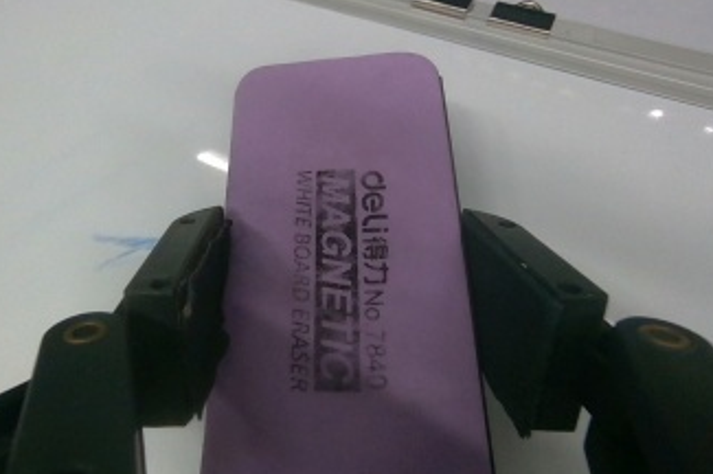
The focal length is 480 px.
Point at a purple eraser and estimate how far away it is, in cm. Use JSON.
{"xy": [347, 404], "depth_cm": 7.8}
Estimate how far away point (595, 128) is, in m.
0.130
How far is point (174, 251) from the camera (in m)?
0.081
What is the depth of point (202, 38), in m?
0.166
